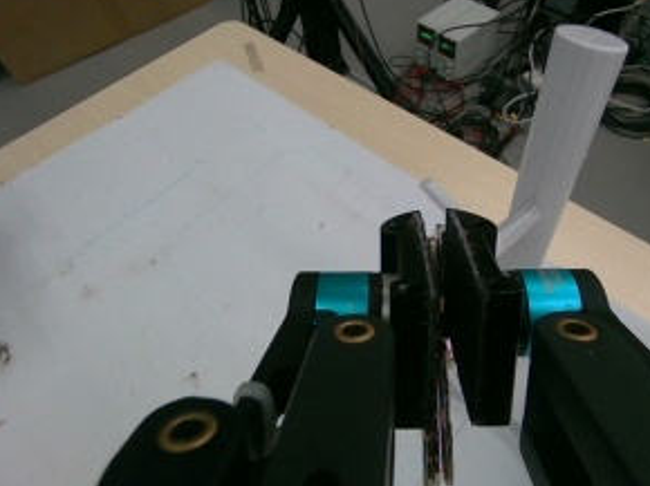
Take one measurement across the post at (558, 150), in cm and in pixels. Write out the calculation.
Physical span ≈ 2.1 cm
Edges: (525, 141), (585, 158)
Span in pixels = √((585 - 525)² + (158 - 141)²) = 62 px
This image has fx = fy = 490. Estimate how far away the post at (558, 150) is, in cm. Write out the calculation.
Depth = focal length · physical span / span in pixels = 490 · 2.1 / 62 = 16.6 cm
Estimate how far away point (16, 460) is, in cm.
32.3
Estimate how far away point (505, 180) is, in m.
0.458
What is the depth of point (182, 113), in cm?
52.5
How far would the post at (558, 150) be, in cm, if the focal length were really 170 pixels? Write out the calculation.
Depth = focal length · physical span / span in pixels = 170 · 2.1 / 62 = 5.8 cm
